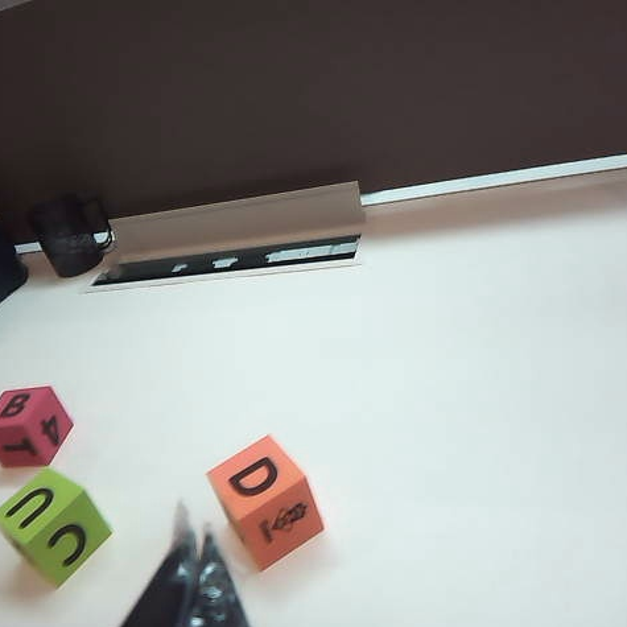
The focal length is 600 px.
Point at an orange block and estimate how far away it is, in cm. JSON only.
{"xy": [265, 500], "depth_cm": 36.5}
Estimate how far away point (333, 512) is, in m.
0.41
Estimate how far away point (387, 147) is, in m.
0.73
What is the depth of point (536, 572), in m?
0.34
